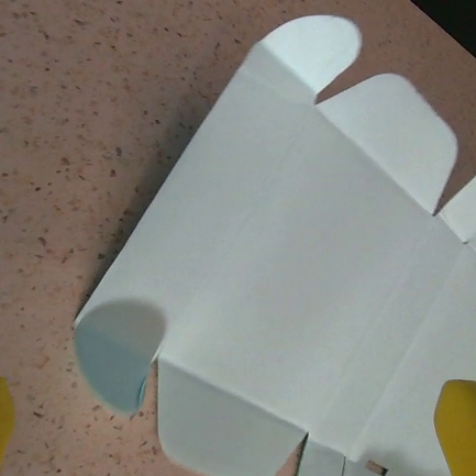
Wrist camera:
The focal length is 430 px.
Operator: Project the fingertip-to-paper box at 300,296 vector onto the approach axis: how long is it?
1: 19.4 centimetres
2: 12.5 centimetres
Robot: 2
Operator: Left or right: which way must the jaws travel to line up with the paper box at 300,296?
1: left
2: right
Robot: 2
